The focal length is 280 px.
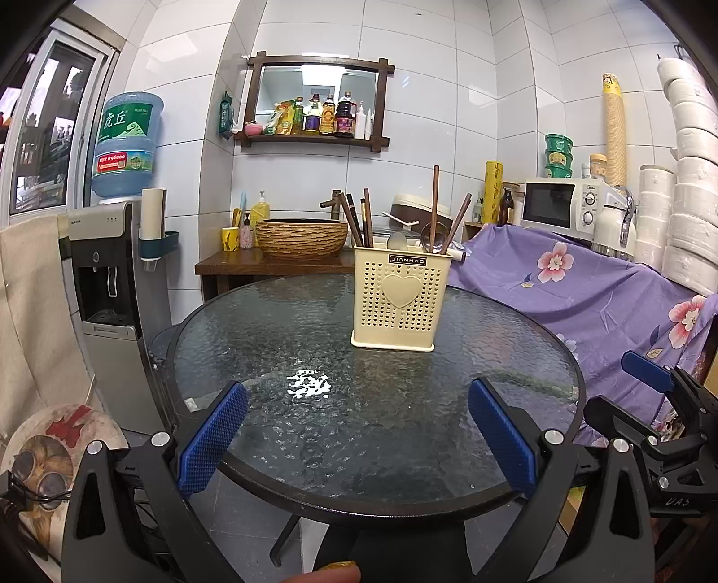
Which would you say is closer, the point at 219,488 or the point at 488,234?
the point at 219,488

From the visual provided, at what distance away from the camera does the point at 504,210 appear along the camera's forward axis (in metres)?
1.158

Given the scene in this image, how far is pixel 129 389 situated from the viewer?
757 mm

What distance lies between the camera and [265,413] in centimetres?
27.2

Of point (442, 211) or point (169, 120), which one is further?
point (442, 211)

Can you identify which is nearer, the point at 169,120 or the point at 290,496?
the point at 290,496

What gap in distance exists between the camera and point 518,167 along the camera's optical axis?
119.2 cm

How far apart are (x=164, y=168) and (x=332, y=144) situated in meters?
0.826

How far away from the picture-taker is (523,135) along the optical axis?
1099 mm

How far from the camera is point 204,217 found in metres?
0.946

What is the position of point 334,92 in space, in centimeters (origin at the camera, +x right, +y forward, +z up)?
(-12.4, 114.1, 110.8)

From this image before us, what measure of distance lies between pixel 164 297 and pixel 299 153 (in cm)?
93.7

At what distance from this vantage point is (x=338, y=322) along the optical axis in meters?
0.523

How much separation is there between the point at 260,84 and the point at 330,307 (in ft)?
4.347

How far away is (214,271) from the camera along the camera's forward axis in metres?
0.910

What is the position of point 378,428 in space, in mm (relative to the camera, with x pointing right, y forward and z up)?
(21, 268, -133)

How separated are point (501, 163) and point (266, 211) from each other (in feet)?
4.449

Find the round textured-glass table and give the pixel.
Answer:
(313,425)
